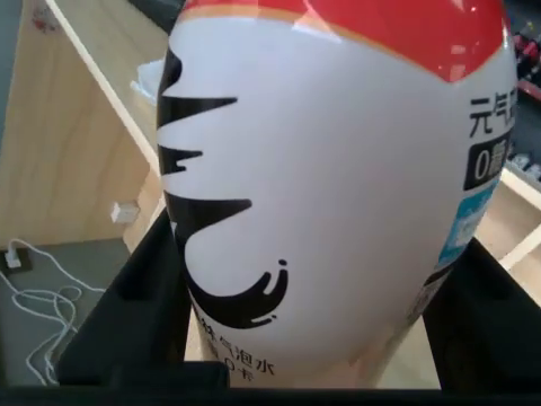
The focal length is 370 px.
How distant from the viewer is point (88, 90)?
1172 mm

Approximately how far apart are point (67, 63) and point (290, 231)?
124.9 centimetres

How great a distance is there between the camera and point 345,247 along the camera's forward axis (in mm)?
67

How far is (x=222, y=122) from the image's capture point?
64 millimetres

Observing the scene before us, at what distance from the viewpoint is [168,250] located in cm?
9.5

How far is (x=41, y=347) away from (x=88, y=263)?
0.397 meters

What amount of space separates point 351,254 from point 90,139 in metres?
1.393

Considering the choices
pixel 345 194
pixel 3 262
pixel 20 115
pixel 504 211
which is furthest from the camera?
pixel 3 262

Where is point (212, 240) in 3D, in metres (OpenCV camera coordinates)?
(-0.011, 0.007, 0.073)

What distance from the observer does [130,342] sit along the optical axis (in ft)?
0.235

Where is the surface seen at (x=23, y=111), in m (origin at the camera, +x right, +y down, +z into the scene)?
(-0.734, -0.273, 1.114)

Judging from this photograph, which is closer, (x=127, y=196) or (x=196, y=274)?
(x=196, y=274)

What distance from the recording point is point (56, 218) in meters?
1.428

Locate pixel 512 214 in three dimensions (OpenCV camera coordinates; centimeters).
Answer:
(41.5, 2.0, 63.4)

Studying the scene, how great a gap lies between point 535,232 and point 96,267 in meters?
1.505

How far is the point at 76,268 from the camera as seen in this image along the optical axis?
1.503m

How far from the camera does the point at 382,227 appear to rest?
2.59 inches

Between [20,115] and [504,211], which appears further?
[20,115]

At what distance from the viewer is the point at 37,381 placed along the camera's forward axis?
111.6 centimetres

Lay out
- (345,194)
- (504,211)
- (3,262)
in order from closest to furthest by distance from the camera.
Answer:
(345,194)
(504,211)
(3,262)

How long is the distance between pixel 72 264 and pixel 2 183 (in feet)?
1.416

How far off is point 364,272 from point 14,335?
4.867 feet
